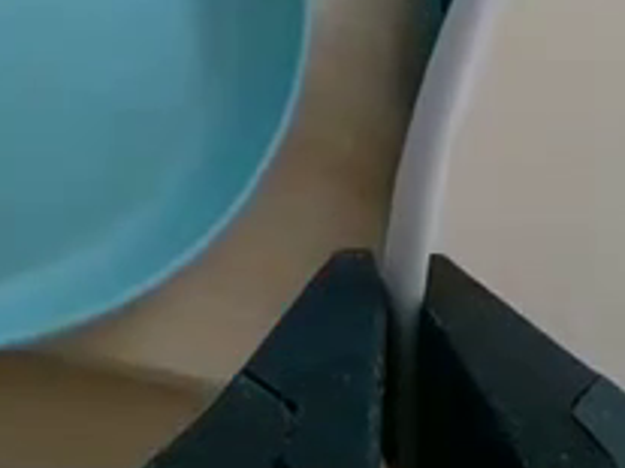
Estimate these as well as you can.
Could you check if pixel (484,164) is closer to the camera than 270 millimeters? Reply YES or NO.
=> YES
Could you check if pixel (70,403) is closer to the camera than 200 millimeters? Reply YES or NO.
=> NO
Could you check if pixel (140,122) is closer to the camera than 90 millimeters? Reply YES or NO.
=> NO
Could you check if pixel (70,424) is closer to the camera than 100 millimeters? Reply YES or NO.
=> NO
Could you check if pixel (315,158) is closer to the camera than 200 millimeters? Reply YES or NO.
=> NO
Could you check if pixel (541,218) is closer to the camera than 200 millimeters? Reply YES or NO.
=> YES
